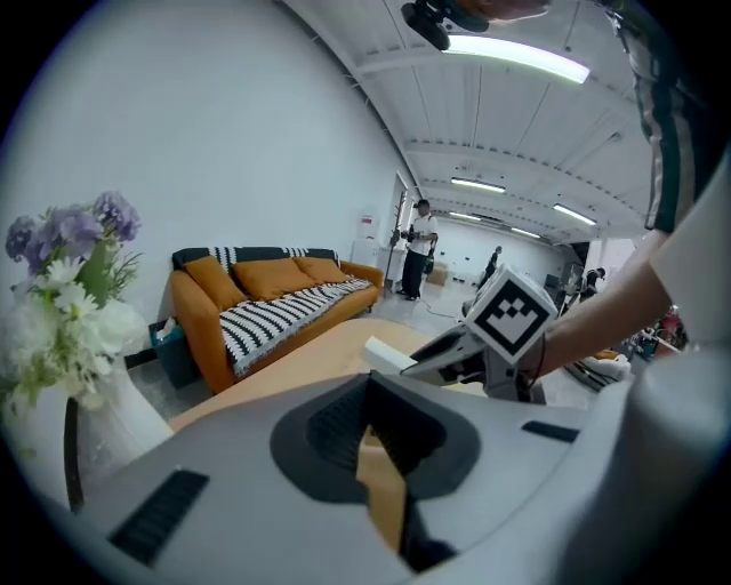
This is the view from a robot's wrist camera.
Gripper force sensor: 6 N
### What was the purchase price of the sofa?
The photograph cannot reveal that.

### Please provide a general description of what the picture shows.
A wide-angle view from a gripper shows a wooden table, an orange sofa with cushions and a patterned throw, a vase of flowers, another gripper device bearing a square marker, and people in the background of a large white room.

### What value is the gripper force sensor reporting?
The gripper force sensor is reporting 6 N.

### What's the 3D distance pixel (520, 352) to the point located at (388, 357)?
~16.6 centimetres

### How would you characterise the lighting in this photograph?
Bright, from overhead ceiling lights.

